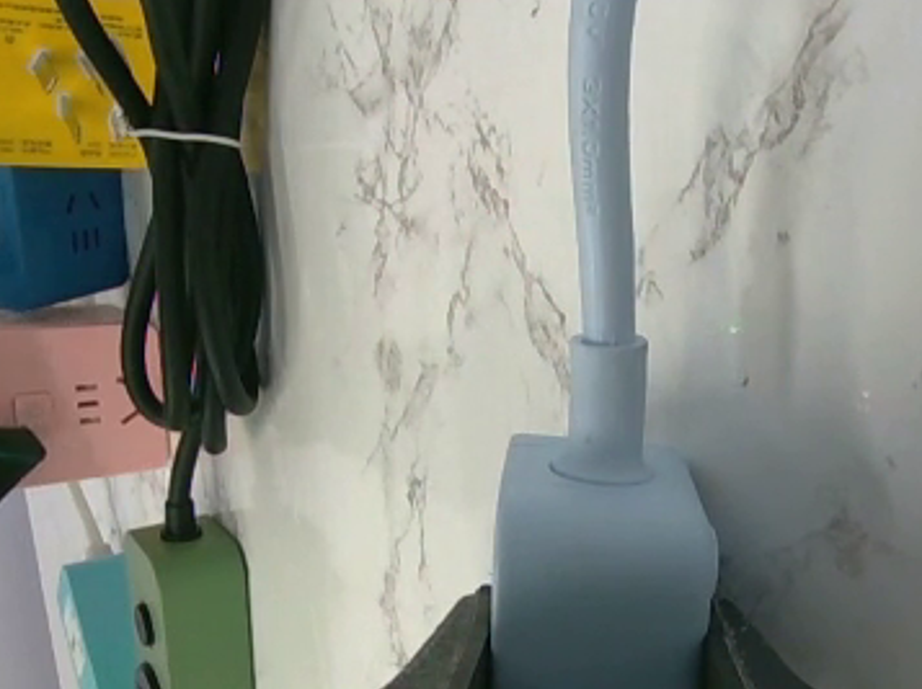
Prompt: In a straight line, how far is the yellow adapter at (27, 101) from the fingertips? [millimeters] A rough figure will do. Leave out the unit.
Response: 292

